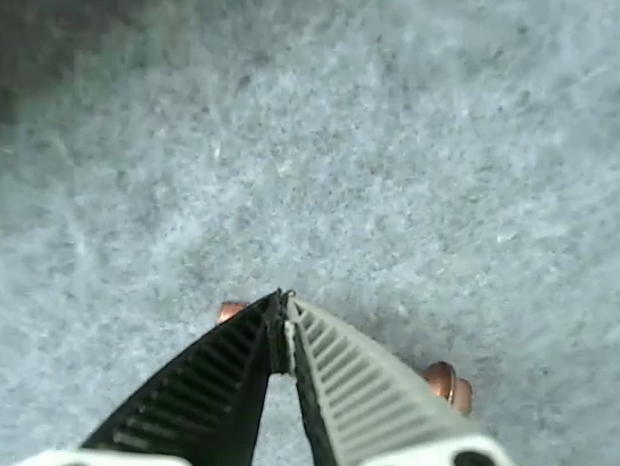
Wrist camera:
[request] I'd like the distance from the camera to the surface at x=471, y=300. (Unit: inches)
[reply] I'd say 5.5in.
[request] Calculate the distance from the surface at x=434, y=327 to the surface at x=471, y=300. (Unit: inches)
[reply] That's roughly 0.5in.
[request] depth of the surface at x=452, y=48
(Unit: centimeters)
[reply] Roughly 10.5cm from the viewpoint.
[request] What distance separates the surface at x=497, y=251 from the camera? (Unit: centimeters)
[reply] The camera is 13.1cm from the surface at x=497, y=251.
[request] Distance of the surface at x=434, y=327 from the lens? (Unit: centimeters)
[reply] Around 14.4cm.
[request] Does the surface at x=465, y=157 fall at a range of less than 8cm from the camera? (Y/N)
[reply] N.
